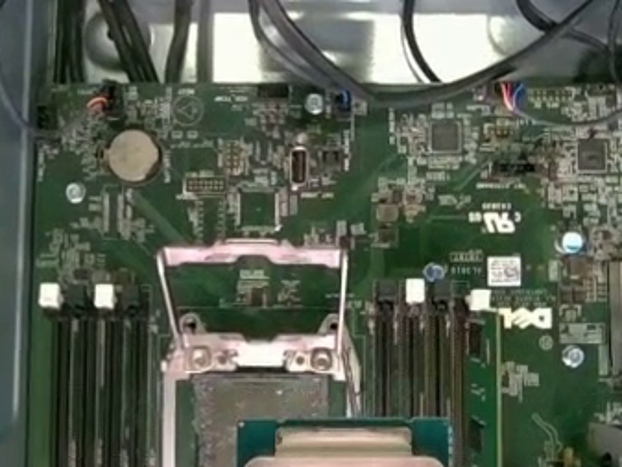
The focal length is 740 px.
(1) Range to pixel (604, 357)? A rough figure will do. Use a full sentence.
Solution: The estimated depth of pixel (604, 357) from the camera is 11 in.
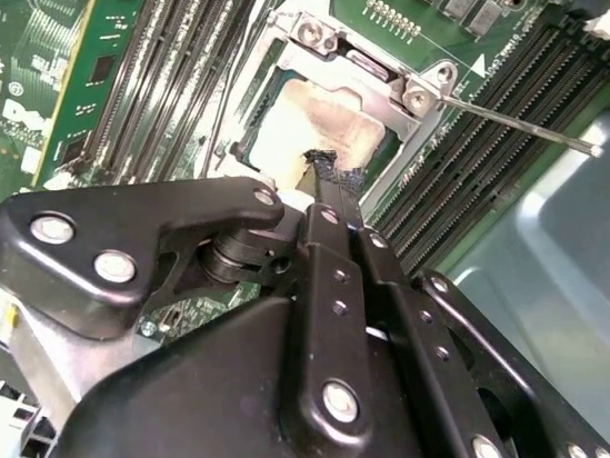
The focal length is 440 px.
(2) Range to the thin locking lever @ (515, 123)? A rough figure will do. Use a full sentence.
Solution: The estimated depth of the thin locking lever @ (515, 123) from the camera is 5 in.
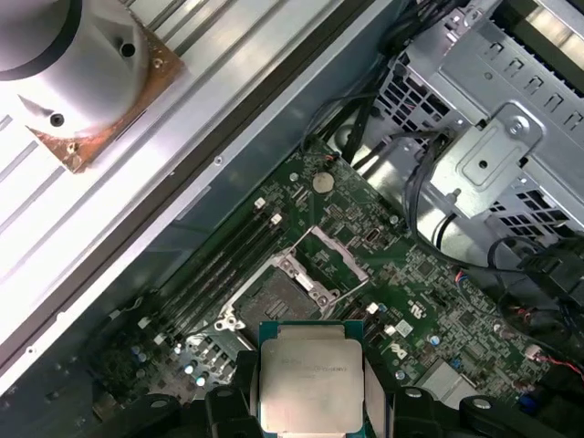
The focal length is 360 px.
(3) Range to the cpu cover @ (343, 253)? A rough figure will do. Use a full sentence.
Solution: The estimated depth of the cpu cover @ (343, 253) from the camera is 11 in.
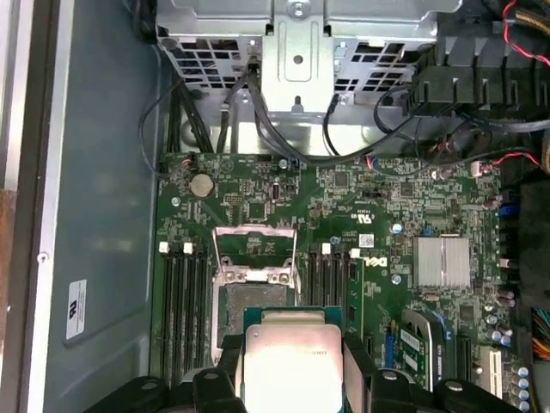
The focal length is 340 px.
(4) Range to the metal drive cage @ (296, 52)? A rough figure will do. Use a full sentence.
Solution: The estimated depth of the metal drive cage @ (296, 52) from the camera is 9 in.
